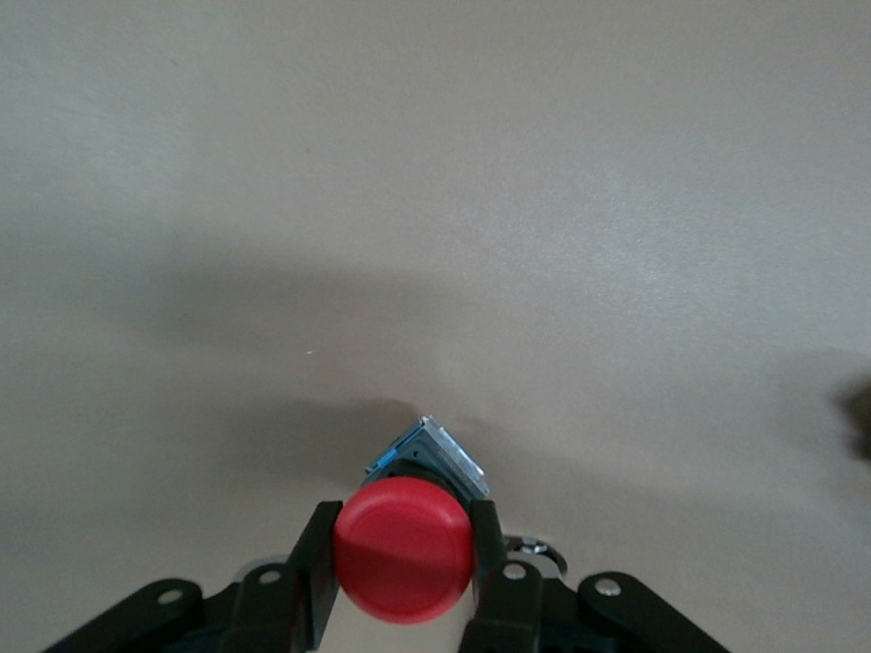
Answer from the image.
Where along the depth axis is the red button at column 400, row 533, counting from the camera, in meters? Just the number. 0.135
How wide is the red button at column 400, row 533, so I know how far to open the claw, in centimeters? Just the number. 3.6
